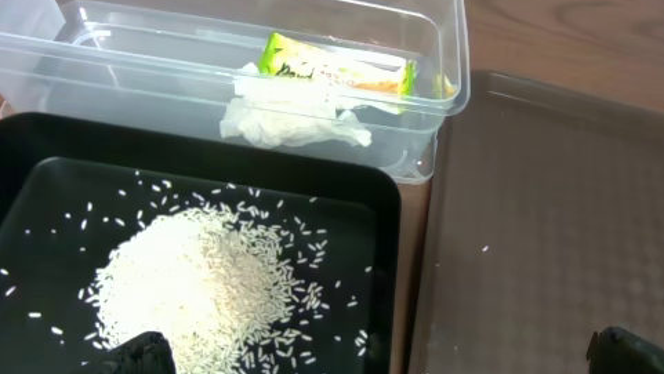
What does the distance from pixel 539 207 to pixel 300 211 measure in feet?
0.644

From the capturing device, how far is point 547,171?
376mm

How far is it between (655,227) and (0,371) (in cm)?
48.1

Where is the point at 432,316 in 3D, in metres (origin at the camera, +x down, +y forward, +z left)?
(0.091, 0.308, -0.071)

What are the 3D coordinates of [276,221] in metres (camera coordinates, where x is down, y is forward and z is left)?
(0.025, 0.334, 0.039)

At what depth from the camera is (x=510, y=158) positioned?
0.380 metres

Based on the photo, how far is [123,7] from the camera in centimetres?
39.3

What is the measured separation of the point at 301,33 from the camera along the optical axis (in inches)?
15.60

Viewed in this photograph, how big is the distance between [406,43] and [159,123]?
0.206 m

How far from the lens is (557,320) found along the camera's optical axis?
312 millimetres

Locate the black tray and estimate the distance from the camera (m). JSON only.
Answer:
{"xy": [17, 195], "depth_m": 0.329}

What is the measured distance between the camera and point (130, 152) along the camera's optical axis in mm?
338

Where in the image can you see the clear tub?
(438,48)

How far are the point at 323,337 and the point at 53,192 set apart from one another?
214 millimetres

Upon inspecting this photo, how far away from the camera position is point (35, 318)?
291mm

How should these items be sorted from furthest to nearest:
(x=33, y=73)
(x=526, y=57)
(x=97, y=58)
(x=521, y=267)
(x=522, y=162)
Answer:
(x=526, y=57) → (x=522, y=162) → (x=521, y=267) → (x=33, y=73) → (x=97, y=58)

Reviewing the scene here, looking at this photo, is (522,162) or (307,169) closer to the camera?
(307,169)

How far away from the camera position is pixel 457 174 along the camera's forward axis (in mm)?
367

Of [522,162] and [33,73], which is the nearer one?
[33,73]
